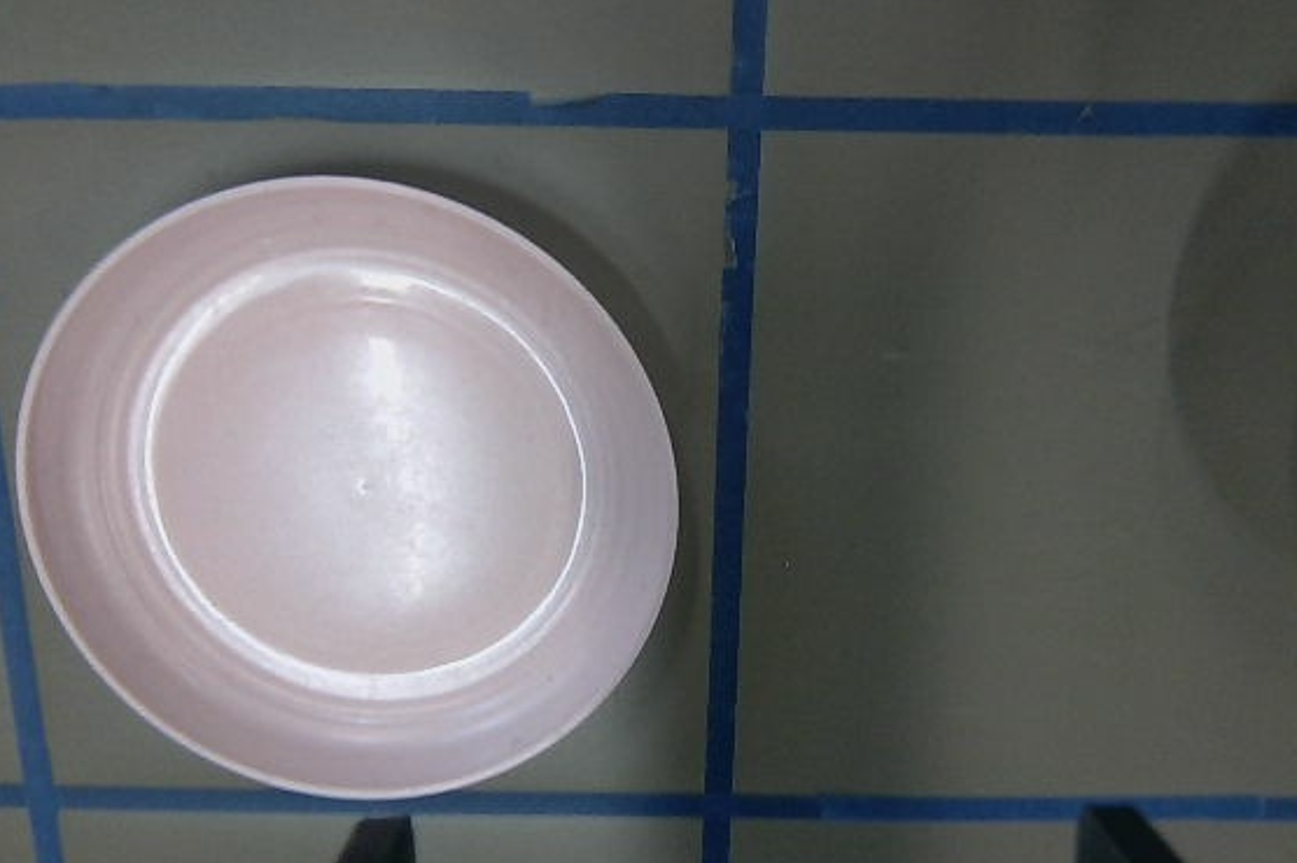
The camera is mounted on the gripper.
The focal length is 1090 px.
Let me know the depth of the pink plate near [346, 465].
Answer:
The depth is 35.9 centimeters.
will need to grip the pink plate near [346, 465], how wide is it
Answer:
20.7 centimeters
